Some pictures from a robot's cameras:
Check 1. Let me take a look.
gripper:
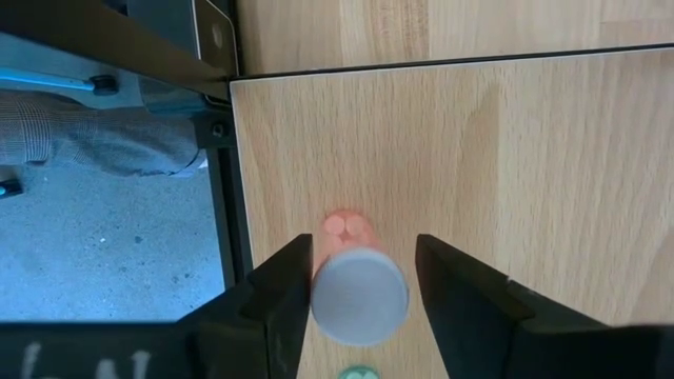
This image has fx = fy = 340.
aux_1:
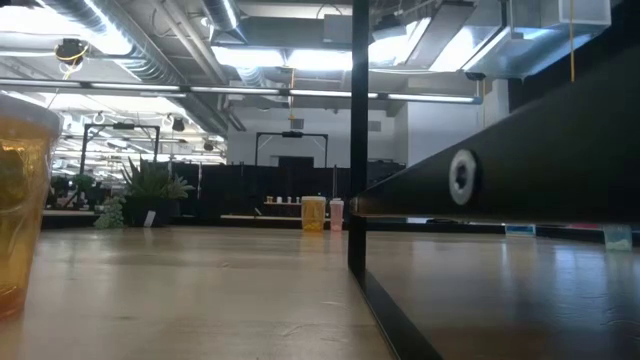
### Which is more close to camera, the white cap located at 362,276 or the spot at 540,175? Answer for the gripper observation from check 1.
the white cap located at 362,276

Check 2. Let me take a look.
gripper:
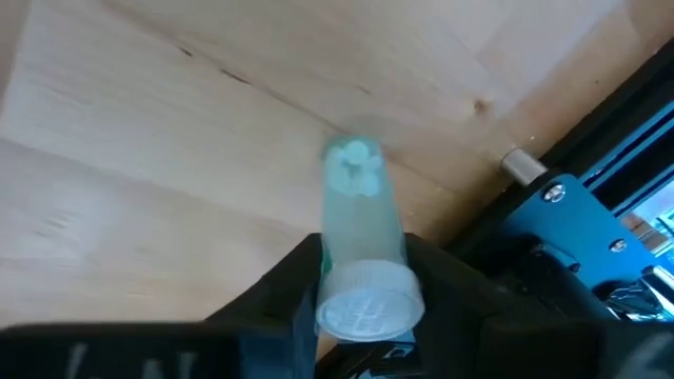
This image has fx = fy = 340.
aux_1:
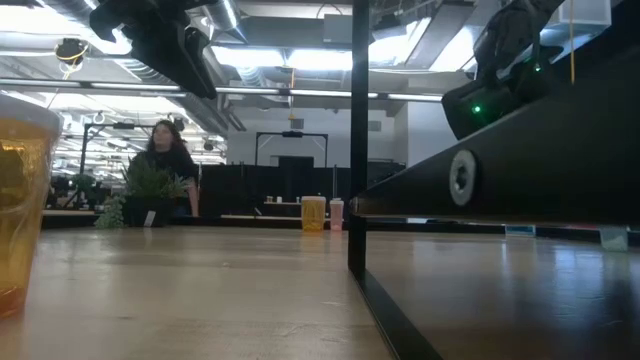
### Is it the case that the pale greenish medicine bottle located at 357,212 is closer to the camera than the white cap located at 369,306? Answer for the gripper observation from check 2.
nope

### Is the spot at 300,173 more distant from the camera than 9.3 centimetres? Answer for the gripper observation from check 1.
yep

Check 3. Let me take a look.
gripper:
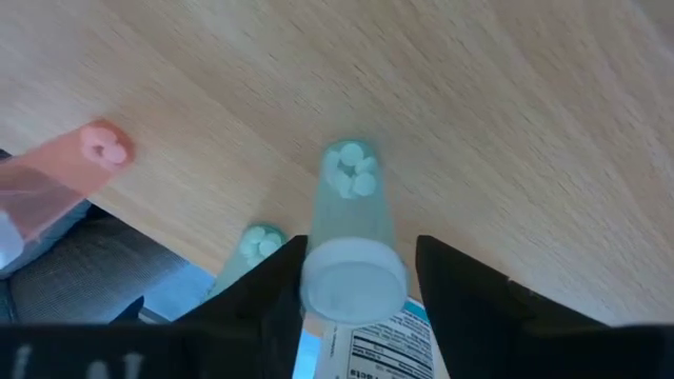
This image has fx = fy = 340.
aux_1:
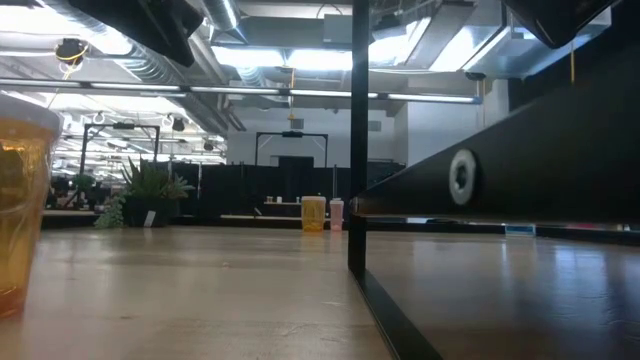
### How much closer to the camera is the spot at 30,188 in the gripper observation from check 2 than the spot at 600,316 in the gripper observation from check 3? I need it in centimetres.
5.9 centimetres

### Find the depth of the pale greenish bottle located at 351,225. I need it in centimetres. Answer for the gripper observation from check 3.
8.7 centimetres

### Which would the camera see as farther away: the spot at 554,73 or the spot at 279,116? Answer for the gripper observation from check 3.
the spot at 279,116

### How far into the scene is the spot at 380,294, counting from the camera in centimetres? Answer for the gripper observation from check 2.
7.6 centimetres

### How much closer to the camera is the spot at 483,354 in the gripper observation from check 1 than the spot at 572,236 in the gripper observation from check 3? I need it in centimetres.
7.3 centimetres

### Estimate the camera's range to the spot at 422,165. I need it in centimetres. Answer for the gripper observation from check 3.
13.0 centimetres

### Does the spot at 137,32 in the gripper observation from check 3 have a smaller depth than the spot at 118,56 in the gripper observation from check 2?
nope

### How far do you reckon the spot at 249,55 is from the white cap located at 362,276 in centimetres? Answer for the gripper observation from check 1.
14.2 centimetres

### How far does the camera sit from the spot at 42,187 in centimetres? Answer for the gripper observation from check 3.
11.0 centimetres

